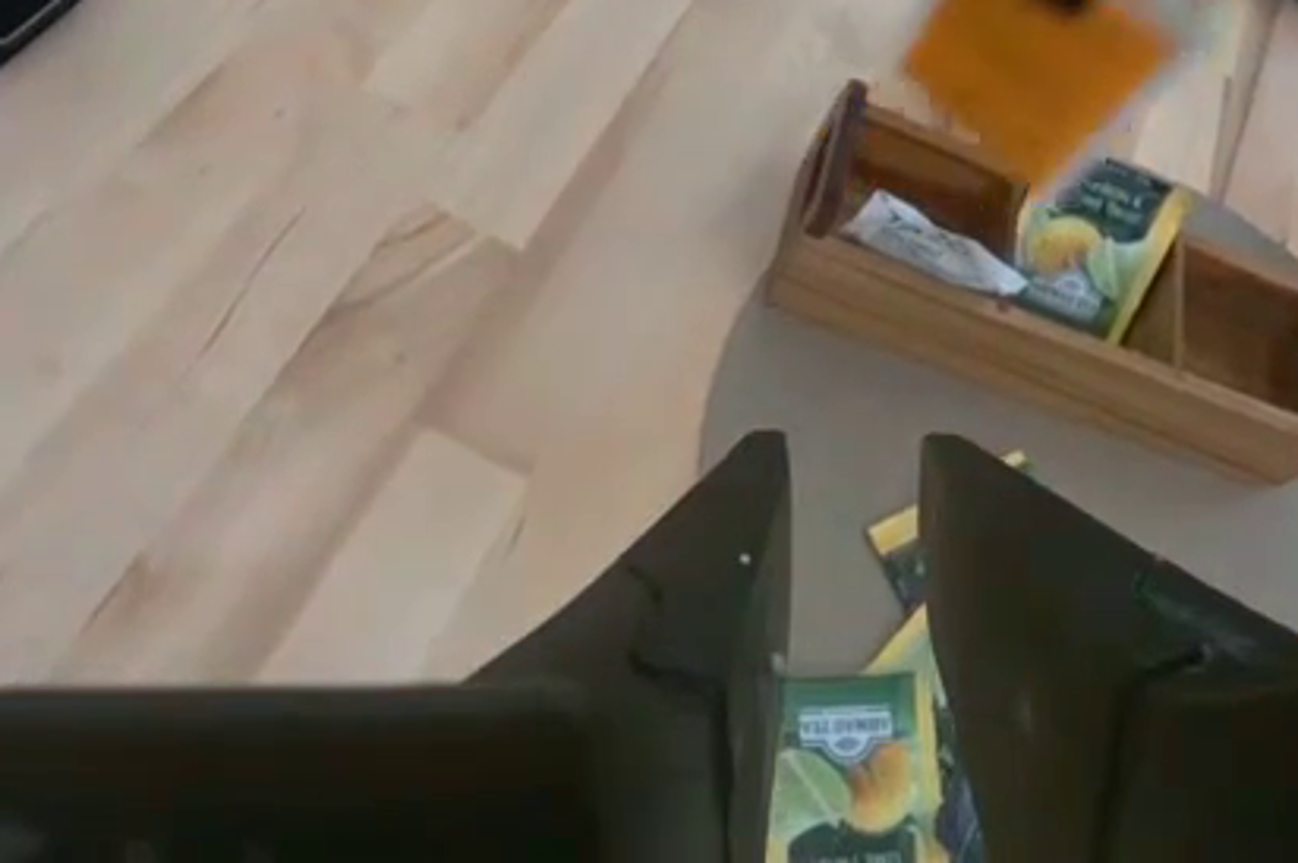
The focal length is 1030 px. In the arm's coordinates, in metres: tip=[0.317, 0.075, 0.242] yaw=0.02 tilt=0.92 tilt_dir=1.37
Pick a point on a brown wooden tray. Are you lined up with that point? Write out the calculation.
Brown wooden tray: at (1031, 357)
Where the gripper would land if lowered straight down: (570, 753)
Offset right in the picture ~ 0.162 m
Offset up in the picture ~ 0.148 m
Picture right, in the arm's axes = (cos(yaw), sin(yaw)) = (cos(0.02), sin(0.02)) = (1.000, 0.020)
Picture up, in the arm's axes = (-sin(yaw), cos(yaw)) = (-0.020, 1.000)
Move = offset right * picture right + offset up * picture up = 0.162 * (1.000, 0.020) + 0.148 * (-0.020, 1.000) = (0.159, 0.151) m
Target = tip + move = (0.317, 0.075) + (0.159, 0.151) = (0.476, 0.226) m
Distance to move = sqrt(0.159**2 + 0.151**2) = 0.219 m
Lined up (within 0.02 m)? 0.219 >= 0.02, so no
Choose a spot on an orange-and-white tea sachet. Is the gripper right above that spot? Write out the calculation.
Orange-and-white tea sachet: at (1034, 45)
Where the gripper would land if lowered straight down: (570, 753)
Offset right in the picture ~ 0.078 m
Offset up in the picture ~ 0.148 m
Picture right, in the arm's axes = (cos(yaw), sin(yaw)) = (cos(0.02), sin(0.02)) = (1.000, 0.020)
Picture up, in the arm's axes = (-sin(yaw), cos(yaw)) = (-0.020, 1.000)
Move = offset right * picture right + offset up * picture up = 0.078 * (1.000, 0.020) + 0.148 * (-0.020, 1.000) = (0.075, 0.150) m
Target = tip + move = (0.317, 0.075) + (0.075, 0.150) = (0.392, 0.225) m
Distance to move = sqrt(0.075**2 + 0.150**2) = 0.168 m
Lined up (within 0.02 m)? 0.168 >= 0.02, so no
